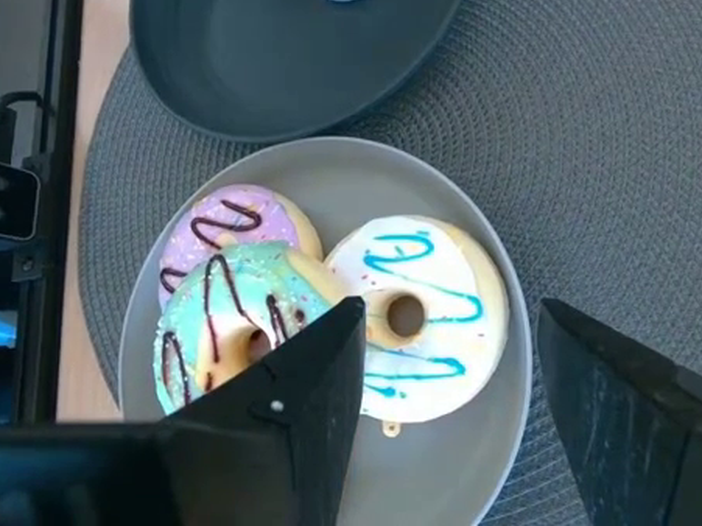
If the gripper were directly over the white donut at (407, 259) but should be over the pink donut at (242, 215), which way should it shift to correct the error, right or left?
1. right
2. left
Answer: 2.
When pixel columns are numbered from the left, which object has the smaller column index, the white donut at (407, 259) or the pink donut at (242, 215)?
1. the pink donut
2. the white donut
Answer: 1.
